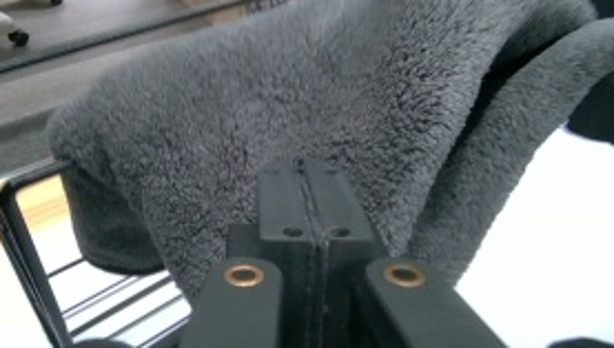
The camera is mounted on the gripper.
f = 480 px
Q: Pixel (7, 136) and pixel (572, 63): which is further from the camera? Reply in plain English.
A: Pixel (7, 136), I'd say.
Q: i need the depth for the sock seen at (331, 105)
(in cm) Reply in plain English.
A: Depth: 14.2 cm.
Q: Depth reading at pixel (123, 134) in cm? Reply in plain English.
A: 13.0 cm or so.
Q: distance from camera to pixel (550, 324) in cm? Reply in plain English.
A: It's about 44.3 cm away.
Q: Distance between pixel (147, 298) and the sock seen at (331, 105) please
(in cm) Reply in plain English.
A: Best guess: 29.9 cm.
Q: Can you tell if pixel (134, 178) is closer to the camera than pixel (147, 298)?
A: yes
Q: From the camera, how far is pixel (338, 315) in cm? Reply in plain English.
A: I'd say 8.2 cm.
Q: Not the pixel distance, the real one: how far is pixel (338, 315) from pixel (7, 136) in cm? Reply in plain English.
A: About 148.4 cm apart.
